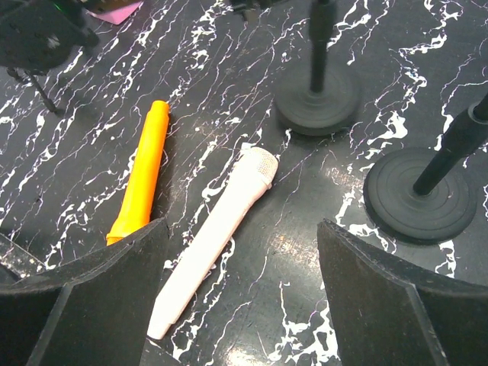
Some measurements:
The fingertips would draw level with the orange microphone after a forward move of 128 mm.
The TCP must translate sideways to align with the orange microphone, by 127 mm left.
